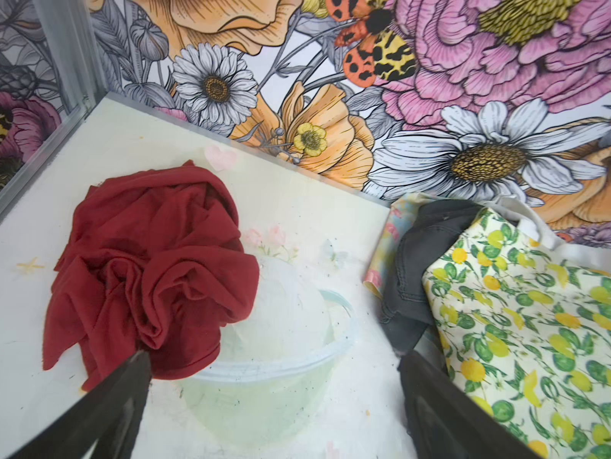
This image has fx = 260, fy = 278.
**Question:** I want the one farther from the camera, the spot at pixel x=112, y=436 or the spot at pixel x=75, y=51.
**Answer:** the spot at pixel x=75, y=51

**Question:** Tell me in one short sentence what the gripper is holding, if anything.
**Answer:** The gripper is not holding anything.

**Question:** What distance separates the spot at pixel x=578, y=432 from the camera (cm)?
**Answer:** 29.5 cm

**Question:** Am I right that the spot at pixel x=571, y=402 is closer to the camera than the cloth at x=149, y=270, or not? Answer yes or no.
**Answer:** no

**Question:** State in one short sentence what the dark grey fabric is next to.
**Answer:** The dark grey fabric is next to the lemon-print fabric.

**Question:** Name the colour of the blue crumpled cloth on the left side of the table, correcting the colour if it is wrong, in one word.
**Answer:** Red

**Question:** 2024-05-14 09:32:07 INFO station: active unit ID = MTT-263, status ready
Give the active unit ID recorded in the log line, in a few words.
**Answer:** MTT-263

**Question:** How far off is the cloth at x=149, y=270 from the spot at pixel x=514, y=390 (cm)?
**Answer:** 38.2 cm

